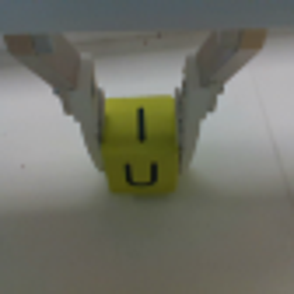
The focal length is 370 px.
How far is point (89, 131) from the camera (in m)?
0.169
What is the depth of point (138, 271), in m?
0.169
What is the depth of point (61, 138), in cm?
21.8
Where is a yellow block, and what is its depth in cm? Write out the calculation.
Position in the image: (141, 148)
Edge pixels: (103, 143), (176, 143)
Size in the image = 176 - 103 = 73 px
Real size: about 3.5 cm
Distance from the camera = focal length * real size / size in the image = 370 * 3.5 / 73 = 17.7 cm
